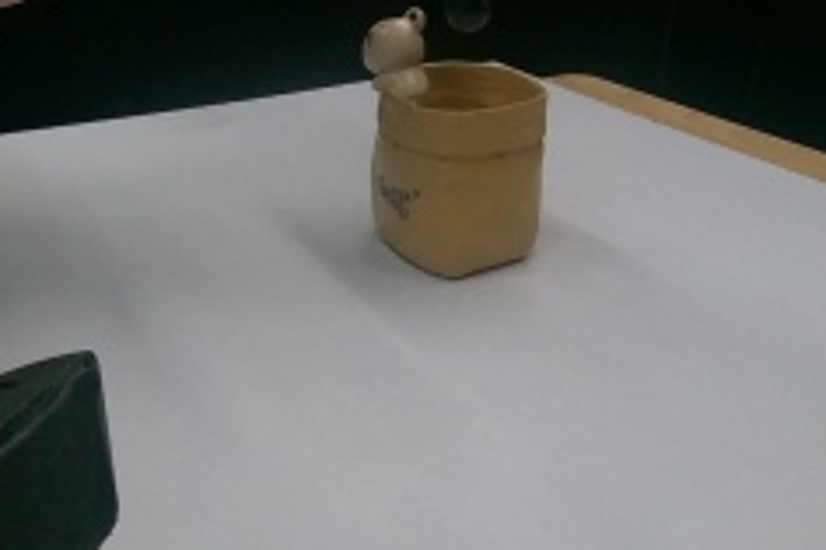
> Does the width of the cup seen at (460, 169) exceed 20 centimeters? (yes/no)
no
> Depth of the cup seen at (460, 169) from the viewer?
about 31.7 centimeters
